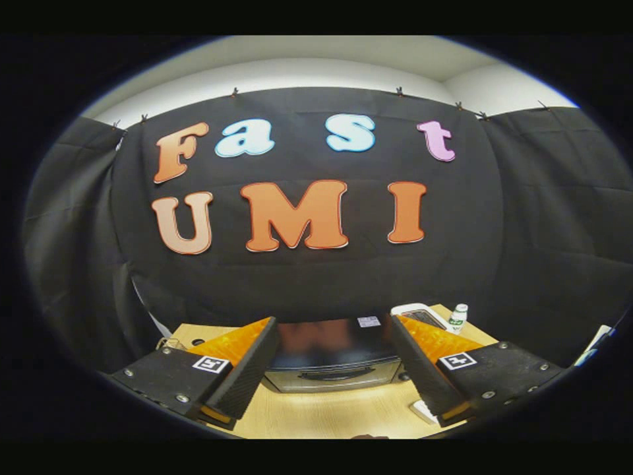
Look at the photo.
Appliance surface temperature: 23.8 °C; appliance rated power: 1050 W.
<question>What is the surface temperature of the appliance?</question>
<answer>23.8 °C</answer>
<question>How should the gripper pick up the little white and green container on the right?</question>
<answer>Close the jaws gently around its sides and keep it upright while lifting.</answer>
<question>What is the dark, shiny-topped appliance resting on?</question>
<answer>A light wooden table</answer>
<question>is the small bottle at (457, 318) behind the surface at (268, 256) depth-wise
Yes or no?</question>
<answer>No.</answer>
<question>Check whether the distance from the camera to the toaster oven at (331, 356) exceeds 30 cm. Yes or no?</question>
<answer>Yes.</answer>
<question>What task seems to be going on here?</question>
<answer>The open gripper seems to be approaching the boxy appliance in front of it, perhaps to open it.</answer>
